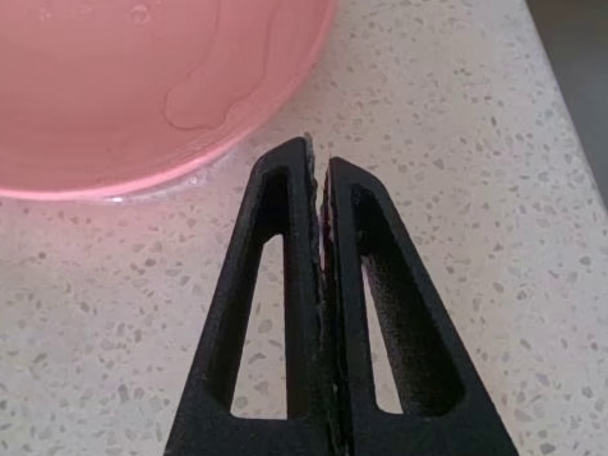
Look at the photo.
Query: Give me the range from the camera to the surface at [134, 160]. I need it in cm. Round it.
Result: 30
Query: Report the point-to-point distance between the surface at [68, 160] and the surface at [396, 162]. I need it in cm. Round it.
Result: 12
Query: Checking: how far is the surface at [381, 78] from my camera right now in cm? Round it.
Result: 34
Query: For this image, determine the depth of the surface at [482, 290]. I need it in cm. Round it.
Result: 29
